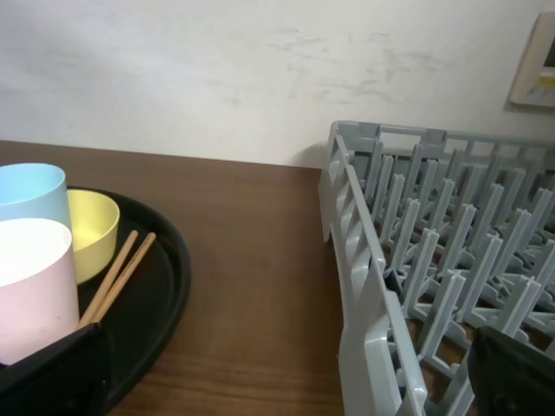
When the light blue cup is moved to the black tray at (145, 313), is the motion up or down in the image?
down
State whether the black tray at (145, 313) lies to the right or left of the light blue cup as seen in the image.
right
